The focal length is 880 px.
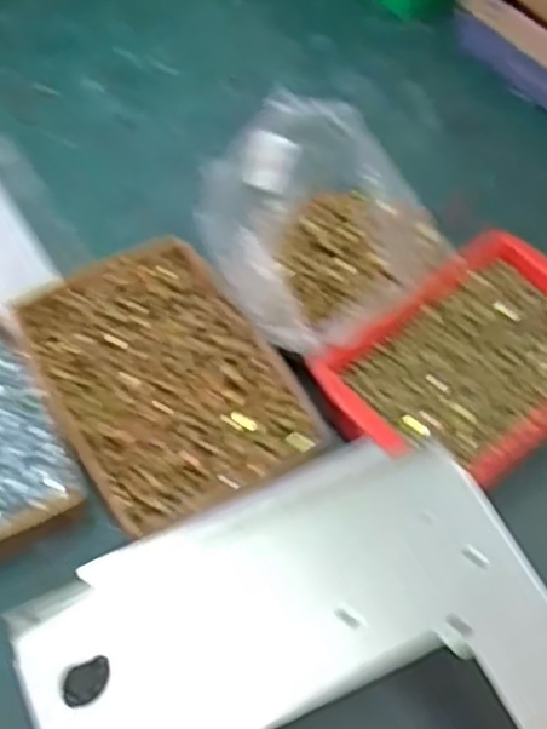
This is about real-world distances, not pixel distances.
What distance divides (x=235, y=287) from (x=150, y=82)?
310 millimetres

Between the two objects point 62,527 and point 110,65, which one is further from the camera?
point 110,65

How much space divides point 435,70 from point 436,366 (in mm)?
373

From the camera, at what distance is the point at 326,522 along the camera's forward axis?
414 millimetres

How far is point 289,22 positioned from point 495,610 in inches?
26.66

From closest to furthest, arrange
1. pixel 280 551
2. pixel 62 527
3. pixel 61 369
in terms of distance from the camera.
pixel 280 551
pixel 62 527
pixel 61 369

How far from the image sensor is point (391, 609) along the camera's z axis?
1.327 feet

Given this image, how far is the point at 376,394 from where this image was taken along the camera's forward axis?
1.991 ft

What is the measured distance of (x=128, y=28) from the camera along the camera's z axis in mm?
876

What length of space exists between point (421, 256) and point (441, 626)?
12.52 inches

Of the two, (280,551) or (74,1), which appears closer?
(280,551)

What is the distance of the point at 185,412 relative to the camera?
602 millimetres

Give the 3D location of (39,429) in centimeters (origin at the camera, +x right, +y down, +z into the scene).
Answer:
(-16.2, 4.5, 60.8)

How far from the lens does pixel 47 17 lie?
891mm

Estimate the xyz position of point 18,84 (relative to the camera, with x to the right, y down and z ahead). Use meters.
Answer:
(-0.241, -0.265, 0.836)

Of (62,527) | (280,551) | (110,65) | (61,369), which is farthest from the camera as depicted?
(110,65)

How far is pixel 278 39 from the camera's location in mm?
884

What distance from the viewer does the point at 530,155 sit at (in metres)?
0.80

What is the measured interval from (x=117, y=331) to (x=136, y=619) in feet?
0.92

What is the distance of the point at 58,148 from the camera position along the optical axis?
32.40 inches

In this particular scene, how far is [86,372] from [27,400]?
0.05m

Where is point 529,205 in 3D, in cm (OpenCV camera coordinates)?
(22.2, -13.8, 76.5)

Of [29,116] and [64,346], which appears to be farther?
[29,116]
